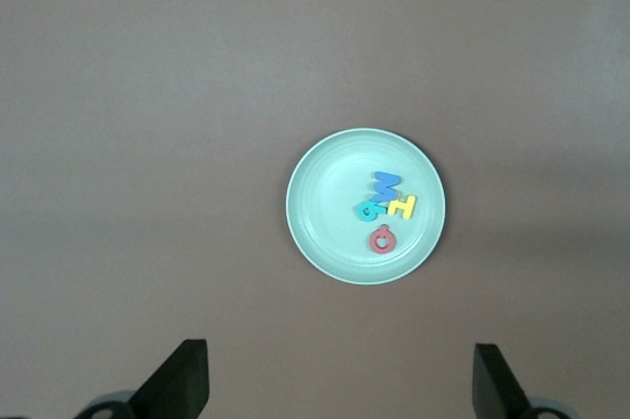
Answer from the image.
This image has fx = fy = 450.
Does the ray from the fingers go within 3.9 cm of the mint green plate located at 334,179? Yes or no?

no

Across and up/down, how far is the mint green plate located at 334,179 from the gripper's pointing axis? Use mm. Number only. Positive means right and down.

-36, -47

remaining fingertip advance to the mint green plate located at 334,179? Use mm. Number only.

422

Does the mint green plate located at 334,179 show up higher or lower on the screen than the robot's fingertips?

higher

